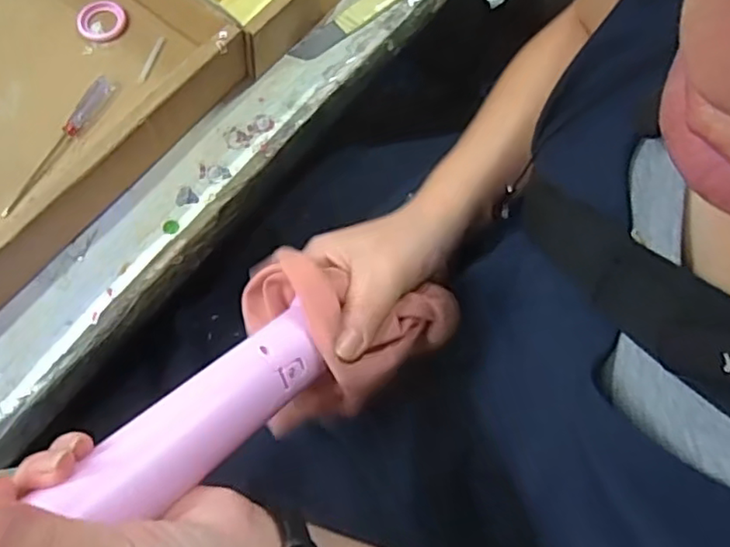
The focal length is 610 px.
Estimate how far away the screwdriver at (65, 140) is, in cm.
43.3
